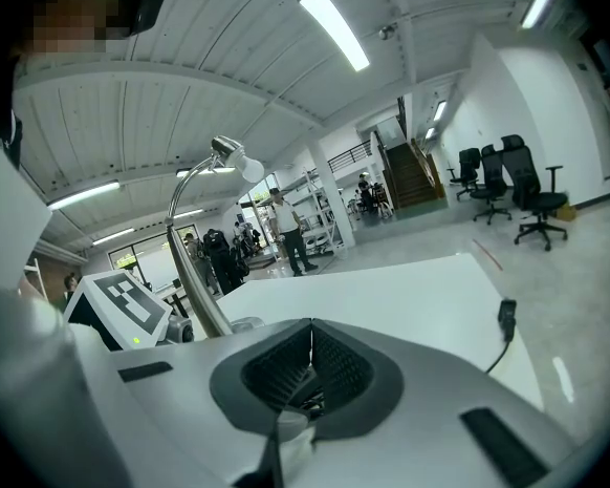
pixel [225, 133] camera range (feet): 7.5
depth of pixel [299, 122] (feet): 9.0
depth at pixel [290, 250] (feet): 9.2
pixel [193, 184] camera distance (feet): 11.4
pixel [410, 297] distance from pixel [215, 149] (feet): 1.5
